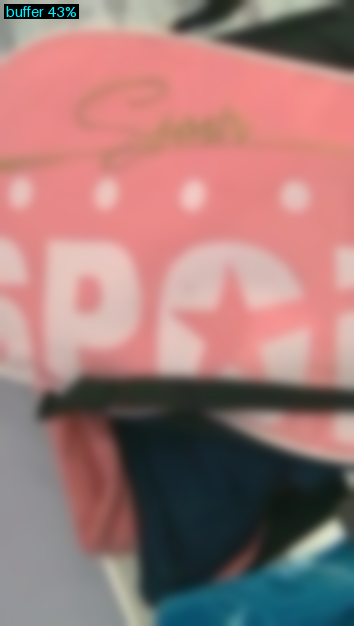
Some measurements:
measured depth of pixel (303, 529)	51.4 cm.
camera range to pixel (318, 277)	40.4 cm.
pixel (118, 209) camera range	46.8 cm.
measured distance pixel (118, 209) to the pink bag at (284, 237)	11.1 cm.
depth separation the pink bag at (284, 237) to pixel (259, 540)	12.3 cm.
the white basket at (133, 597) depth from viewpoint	54.9 cm.
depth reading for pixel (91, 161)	48.4 cm.
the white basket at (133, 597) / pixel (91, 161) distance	28.9 cm.
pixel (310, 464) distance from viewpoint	43.4 cm.
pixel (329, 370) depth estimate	40.8 cm.
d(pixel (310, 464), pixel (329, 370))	5.9 cm.
